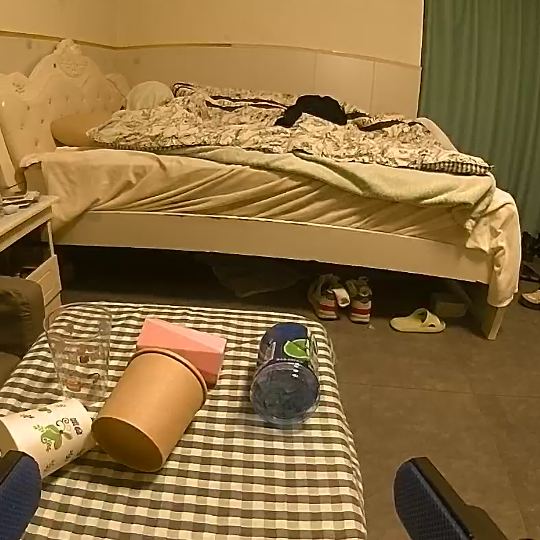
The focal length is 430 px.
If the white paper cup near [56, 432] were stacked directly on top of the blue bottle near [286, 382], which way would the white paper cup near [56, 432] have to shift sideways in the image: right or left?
right
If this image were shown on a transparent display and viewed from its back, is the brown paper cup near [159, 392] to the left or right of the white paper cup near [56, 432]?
left
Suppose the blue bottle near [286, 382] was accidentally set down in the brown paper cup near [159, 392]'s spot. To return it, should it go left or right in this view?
right
